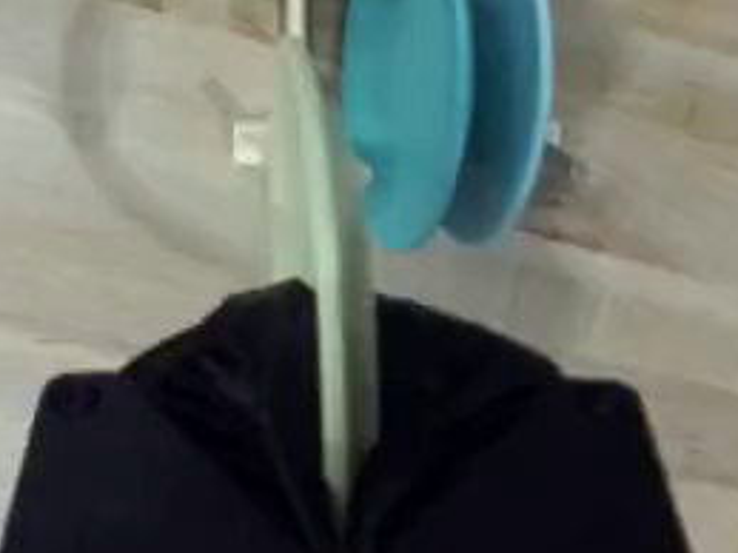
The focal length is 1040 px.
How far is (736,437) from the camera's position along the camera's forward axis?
0.480 meters

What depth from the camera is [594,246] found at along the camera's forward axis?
1.440 ft

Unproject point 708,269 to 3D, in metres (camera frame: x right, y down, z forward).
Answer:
(0.144, -0.003, 0.450)

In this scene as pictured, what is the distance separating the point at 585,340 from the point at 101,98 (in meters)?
0.225

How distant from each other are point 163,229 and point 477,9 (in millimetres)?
162

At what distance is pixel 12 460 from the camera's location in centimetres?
42.9

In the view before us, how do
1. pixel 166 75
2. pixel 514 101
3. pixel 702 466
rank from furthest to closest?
pixel 702 466 > pixel 166 75 > pixel 514 101

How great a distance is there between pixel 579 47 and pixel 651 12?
3.1 centimetres

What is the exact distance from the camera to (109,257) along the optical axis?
0.409 metres

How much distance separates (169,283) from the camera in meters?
0.416

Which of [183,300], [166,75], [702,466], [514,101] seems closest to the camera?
[514,101]

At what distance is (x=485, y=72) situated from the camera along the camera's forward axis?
0.307 meters

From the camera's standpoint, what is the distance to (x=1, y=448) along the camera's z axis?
16.80 inches

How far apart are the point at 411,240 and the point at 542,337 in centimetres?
13.9

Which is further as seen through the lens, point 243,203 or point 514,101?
point 243,203

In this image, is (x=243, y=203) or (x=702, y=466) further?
(x=702, y=466)

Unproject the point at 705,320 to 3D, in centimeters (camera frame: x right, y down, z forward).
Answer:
(14.5, 1.9, 45.8)

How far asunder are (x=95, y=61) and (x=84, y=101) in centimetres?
1.6

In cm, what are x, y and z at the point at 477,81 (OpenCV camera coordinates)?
(3.2, -5.8, 31.0)

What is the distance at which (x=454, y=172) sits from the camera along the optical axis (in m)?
0.299

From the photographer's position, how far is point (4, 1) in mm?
372
